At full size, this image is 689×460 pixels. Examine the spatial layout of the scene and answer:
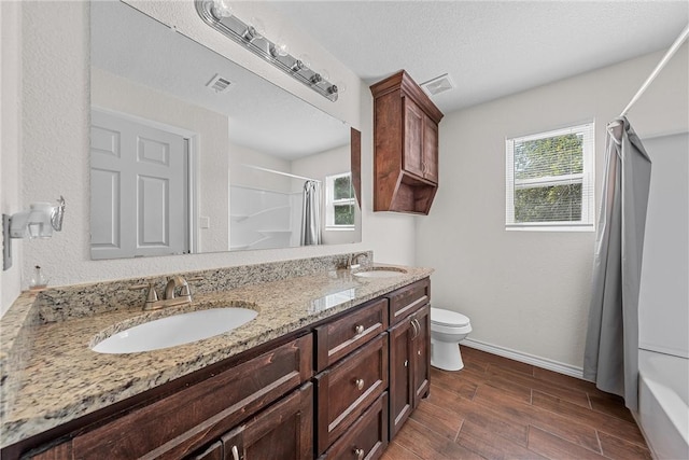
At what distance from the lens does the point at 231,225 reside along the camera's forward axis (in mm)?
1283

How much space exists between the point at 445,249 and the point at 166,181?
98.4 inches

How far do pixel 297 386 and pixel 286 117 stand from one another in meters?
1.40

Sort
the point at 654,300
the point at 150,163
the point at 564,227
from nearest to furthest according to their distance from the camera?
1. the point at 150,163
2. the point at 654,300
3. the point at 564,227

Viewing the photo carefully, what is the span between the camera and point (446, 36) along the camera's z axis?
1.67m

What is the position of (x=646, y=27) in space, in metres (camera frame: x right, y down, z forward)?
(1.86, -1.25, 1.59)

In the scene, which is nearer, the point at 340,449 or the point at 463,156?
the point at 340,449

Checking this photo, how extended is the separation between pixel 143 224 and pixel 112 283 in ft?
0.77

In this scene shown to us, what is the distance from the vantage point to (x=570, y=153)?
2.16m

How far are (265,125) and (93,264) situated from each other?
100cm

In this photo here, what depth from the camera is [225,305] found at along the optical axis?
103 centimetres

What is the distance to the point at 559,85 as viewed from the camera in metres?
2.14

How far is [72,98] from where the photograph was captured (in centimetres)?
88

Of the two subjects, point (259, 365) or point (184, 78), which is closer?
point (259, 365)

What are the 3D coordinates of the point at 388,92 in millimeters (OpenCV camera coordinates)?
(359, -1135, 2123)

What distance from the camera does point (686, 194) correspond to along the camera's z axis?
5.46 feet

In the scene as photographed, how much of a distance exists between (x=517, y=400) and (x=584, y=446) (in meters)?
0.39

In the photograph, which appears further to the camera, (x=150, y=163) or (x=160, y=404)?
(x=150, y=163)

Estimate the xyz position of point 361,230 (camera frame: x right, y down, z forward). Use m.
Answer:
(0.14, 0.00, 2.11)

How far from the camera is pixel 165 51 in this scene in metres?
1.07

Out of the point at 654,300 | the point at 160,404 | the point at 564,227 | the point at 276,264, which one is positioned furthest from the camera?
the point at 564,227

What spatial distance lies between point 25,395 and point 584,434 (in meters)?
2.38

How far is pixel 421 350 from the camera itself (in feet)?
5.57
